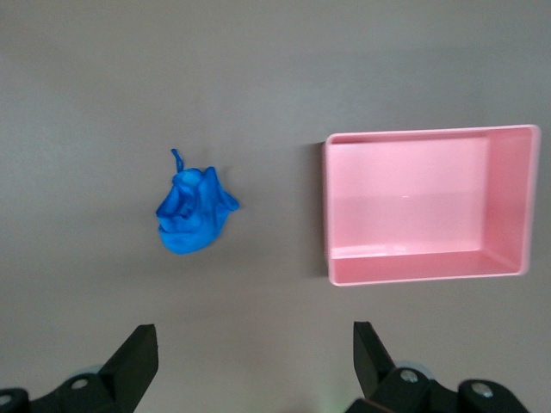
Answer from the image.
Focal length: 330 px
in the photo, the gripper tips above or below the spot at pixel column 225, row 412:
above
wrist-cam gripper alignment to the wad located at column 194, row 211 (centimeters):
left by 13.0, up by 0.5
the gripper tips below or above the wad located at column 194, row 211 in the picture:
below
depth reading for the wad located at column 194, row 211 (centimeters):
58.0
